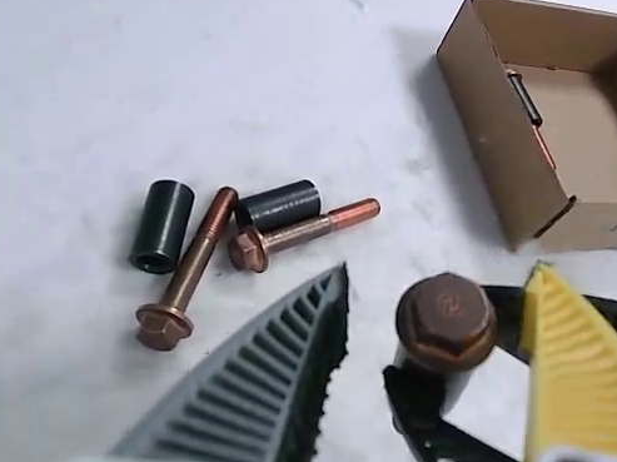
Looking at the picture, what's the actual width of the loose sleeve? 1.7 centimetres
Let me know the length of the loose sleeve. 3.8 centimetres
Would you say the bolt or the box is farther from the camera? The box
